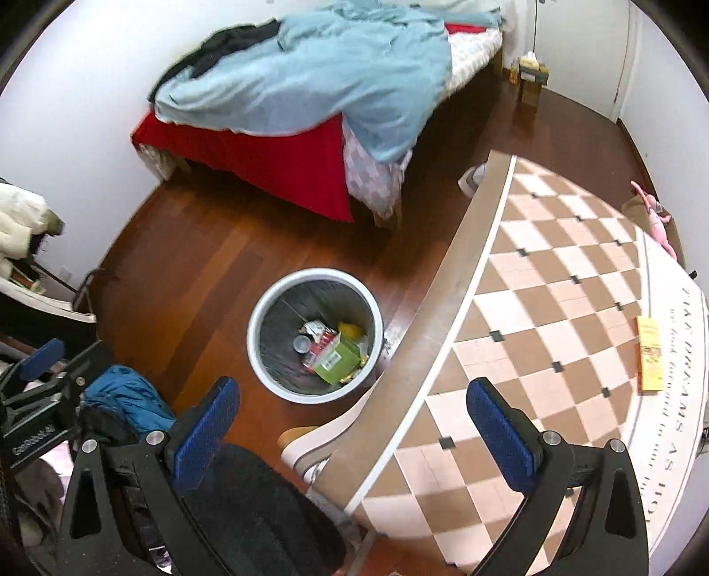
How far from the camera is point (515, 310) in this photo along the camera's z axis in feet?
0.842

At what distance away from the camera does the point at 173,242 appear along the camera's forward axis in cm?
104.9

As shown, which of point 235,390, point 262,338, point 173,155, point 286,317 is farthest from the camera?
point 173,155

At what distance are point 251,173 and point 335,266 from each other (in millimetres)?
454

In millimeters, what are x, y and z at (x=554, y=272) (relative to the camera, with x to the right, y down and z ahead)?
(244, -35, 264)

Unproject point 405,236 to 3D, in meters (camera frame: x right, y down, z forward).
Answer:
(0.165, -0.202, 0.832)

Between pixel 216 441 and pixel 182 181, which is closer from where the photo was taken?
pixel 216 441

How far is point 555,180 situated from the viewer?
32.2 cm

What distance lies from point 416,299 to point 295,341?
34.8 cm

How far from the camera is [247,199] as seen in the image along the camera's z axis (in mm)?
1048

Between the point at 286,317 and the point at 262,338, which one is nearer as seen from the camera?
the point at 262,338

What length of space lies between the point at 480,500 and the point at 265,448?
0.619 metres

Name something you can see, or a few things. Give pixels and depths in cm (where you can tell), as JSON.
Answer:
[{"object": "checkered table", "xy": [554, 310], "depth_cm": 24.6}, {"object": "dark fuzzy seat", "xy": [248, 505]}, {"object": "yellow packet", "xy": [649, 359]}]

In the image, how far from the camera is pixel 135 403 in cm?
56.2

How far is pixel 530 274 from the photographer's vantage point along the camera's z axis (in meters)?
0.269

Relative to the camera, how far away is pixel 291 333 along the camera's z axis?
1.970 ft

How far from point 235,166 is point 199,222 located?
1.205 feet

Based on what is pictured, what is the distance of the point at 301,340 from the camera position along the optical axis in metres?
0.619
